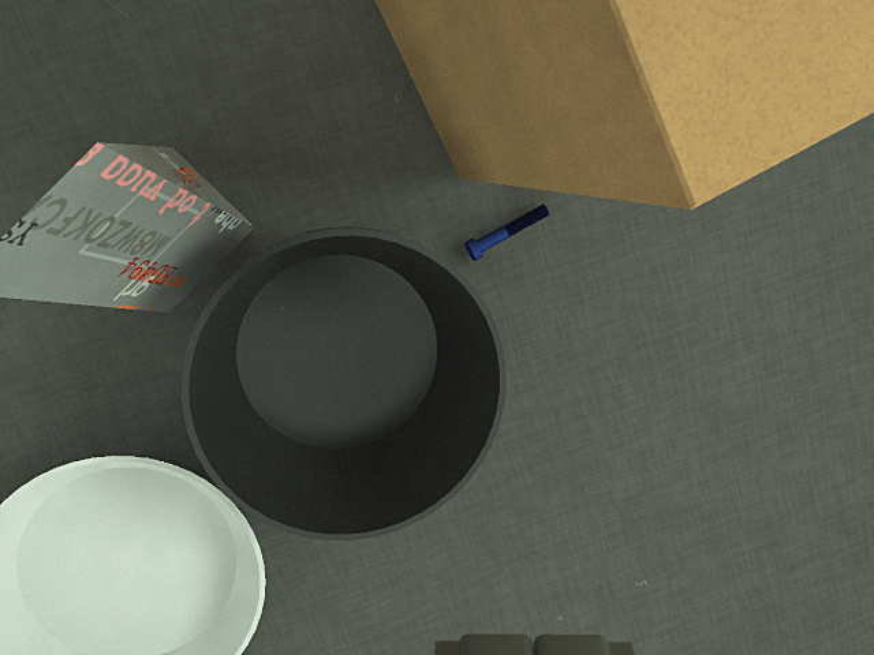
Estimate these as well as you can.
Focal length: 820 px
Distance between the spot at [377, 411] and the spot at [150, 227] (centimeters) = 13.8
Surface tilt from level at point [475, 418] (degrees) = 83
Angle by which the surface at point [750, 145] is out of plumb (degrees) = 90
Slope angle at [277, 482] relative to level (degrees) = 77
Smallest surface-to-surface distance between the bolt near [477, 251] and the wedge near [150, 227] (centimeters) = 8.7
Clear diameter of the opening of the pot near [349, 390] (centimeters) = 11.1
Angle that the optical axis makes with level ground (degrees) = 74
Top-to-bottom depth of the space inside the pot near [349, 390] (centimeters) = 5.6
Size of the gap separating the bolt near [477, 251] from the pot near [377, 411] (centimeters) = 2.1
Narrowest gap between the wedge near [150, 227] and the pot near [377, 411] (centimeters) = 1.5
